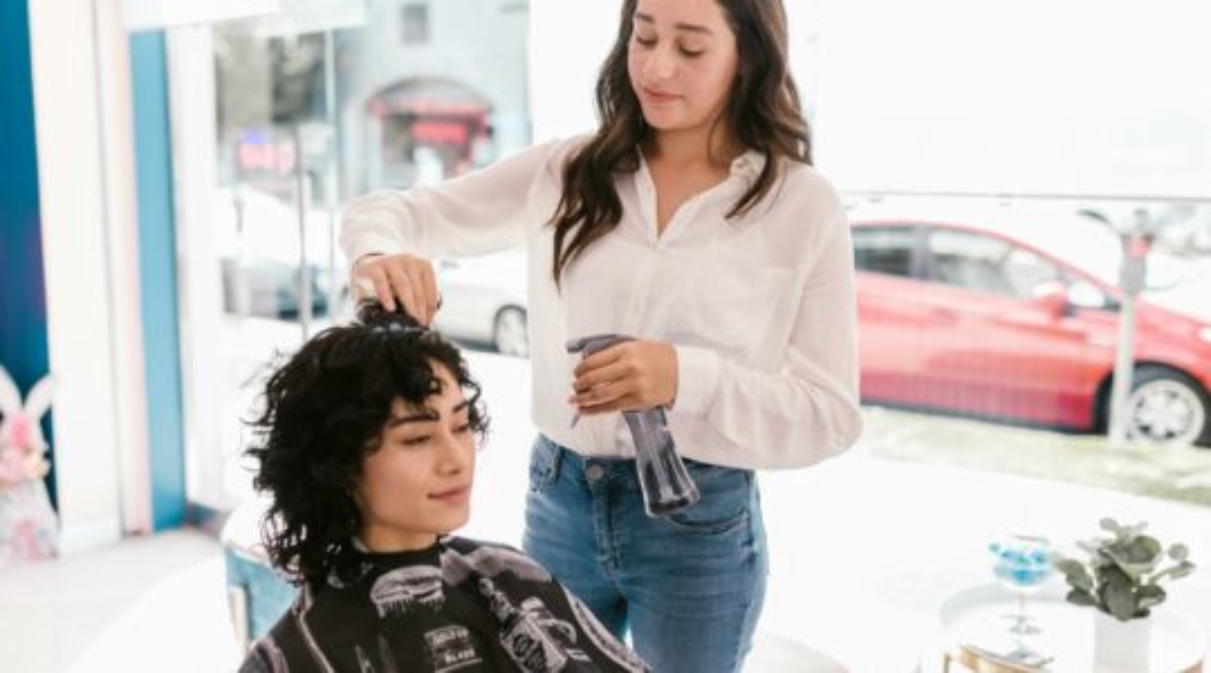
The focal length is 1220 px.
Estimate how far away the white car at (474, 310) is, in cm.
314.6
